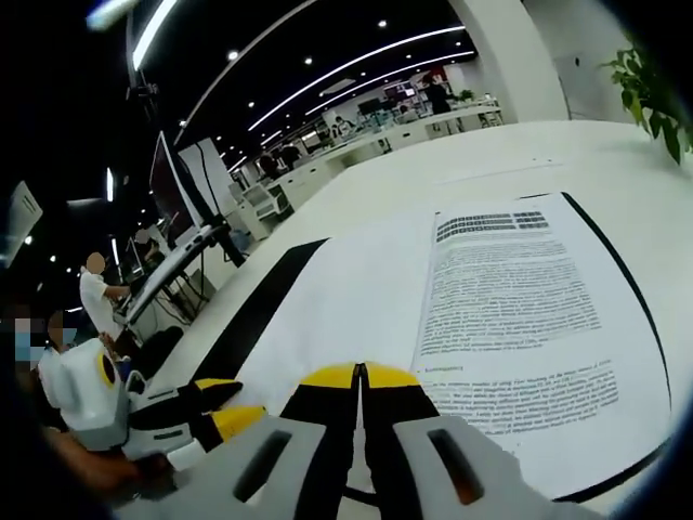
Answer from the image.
Q: Which one is closer to the lens, the spot at pixel <273, 145> or the spot at pixel <466, 137>, in this image? Use a full sentence.
A: Between the spot at pixel <466, 137> and the spot at pixel <273, 145>, the nearer to the camera turns out to be the spot at pixel <466, 137>.
Q: I'm checking: the spot at pixel <527, 342> further than 0.2 m from the camera? Reply YES or NO.
A: NO
Q: Tell me the distance from the viewpoint to the spot at pixel <207, 280>. Report lengths in meters. A rough figure will do. Use a full sentence.
A: Relative to the camera, the spot at pixel <207, 280> sits at a depth of 1.6 m.
Q: If I drew a straight line from the spot at pixel <207, 280> to the spot at pixel <466, 137>, how long would it be (meters)? A rough figure will do. Use a full sentence.
A: Going straight from the spot at pixel <207, 280> to the spot at pixel <466, 137> covers 2.0 m.
Q: Is distance camera to the spot at pixel <306, 87> smaller than 1.7 m? Reply YES or NO.
A: NO
Q: depth from camera for the spot at pixel <178, 221>
Report lengths in meters. A rough figure will do. Use a full sentence.
A: From the viewpoint of this photo, the spot at pixel <178, 221> is 0.4 m away.
Q: For this image, determine the depth of the spot at pixel <188, 114>. Report lengths in meters. A rough figure will do. Use a full sentence.
A: The camera is separated from the spot at pixel <188, 114> by 2.4 m.
